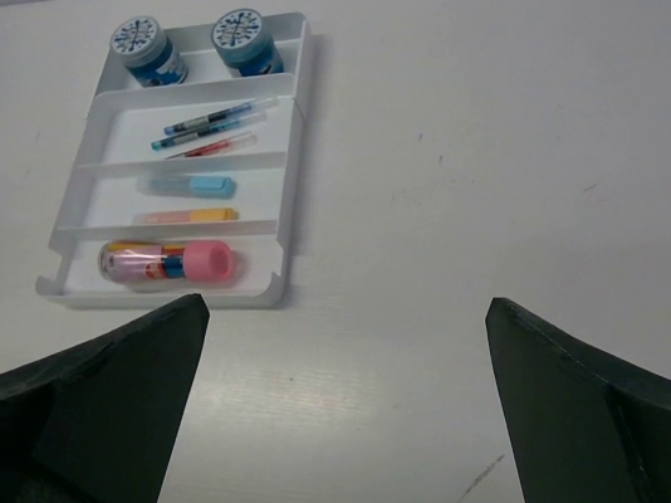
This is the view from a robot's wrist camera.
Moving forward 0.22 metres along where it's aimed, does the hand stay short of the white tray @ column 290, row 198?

Yep

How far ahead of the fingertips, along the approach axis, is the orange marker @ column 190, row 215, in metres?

0.288 metres

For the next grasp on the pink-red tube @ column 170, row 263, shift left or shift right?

Left

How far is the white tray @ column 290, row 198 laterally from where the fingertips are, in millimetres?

Left 72 millimetres

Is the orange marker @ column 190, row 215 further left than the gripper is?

Yep

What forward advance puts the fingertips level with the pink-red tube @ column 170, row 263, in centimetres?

21.6 centimetres

